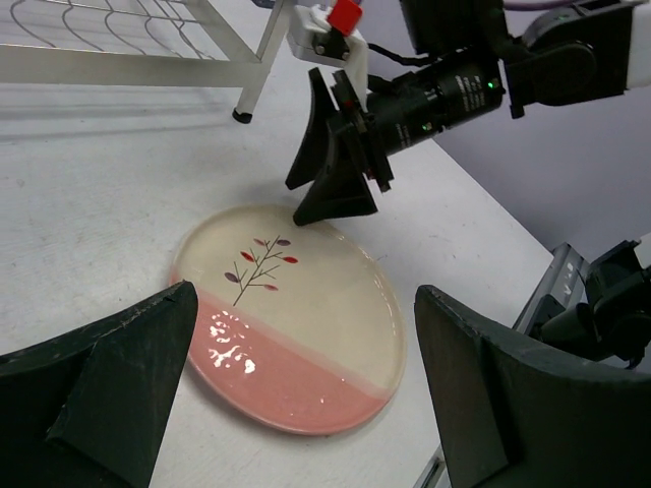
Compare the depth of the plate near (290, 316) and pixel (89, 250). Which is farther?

plate near (290, 316)

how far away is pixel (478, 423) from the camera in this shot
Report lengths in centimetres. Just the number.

9.0

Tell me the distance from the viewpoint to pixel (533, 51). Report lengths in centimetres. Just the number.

28.3

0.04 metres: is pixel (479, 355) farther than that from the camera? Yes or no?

yes

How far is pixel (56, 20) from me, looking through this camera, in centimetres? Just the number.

42.5

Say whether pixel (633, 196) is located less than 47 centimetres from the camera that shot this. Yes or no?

no

